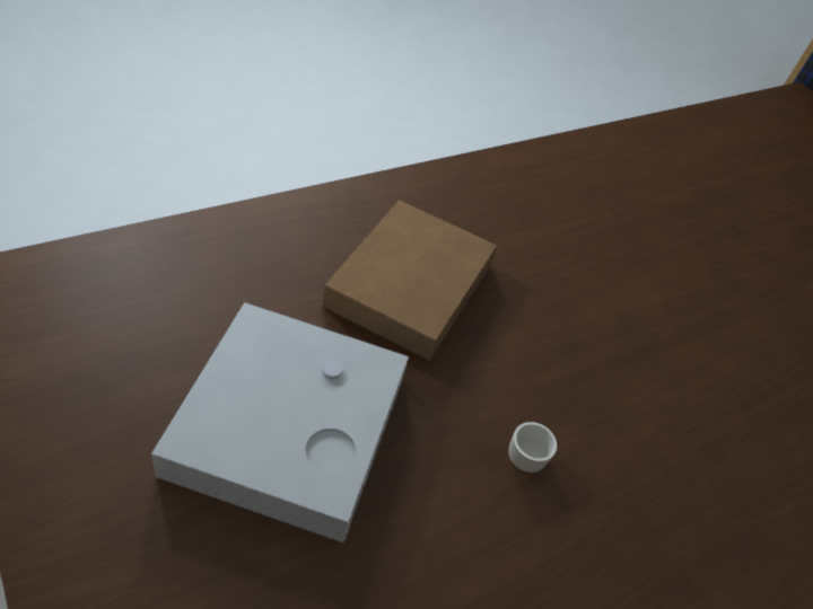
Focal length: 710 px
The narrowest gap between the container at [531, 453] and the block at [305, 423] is 0.134 m.
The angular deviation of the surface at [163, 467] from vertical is 0°.
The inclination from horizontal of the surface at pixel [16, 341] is 0°.
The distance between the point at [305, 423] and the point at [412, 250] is 0.295 m.
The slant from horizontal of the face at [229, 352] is 0°.
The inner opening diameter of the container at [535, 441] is 0.042 m.
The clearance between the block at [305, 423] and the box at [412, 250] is 0.043 m.
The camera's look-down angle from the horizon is 48°.
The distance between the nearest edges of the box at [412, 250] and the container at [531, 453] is 0.134 m.
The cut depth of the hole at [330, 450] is 0.005 m.
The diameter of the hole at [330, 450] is 0.049 m.
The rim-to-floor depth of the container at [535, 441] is 0.024 m.
